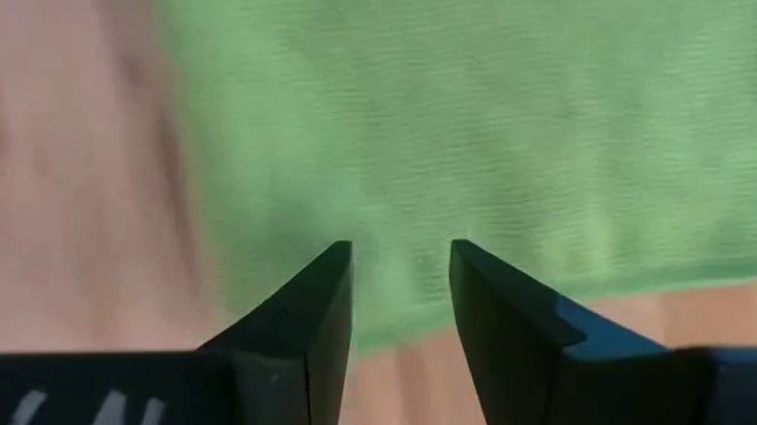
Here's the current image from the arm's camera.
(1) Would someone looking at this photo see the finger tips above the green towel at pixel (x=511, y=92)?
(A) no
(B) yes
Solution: (A)
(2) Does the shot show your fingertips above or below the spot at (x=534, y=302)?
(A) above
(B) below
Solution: (A)
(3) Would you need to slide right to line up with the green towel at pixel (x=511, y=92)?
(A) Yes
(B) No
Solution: (A)
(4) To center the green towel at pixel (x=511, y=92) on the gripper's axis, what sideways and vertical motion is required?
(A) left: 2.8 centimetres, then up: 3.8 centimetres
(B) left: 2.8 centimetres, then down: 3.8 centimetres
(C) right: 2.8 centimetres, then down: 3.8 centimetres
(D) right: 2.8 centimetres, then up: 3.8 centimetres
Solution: (D)
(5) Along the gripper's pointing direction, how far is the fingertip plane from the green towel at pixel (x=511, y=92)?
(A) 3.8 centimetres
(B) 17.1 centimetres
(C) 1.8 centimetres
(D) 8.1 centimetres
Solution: (C)
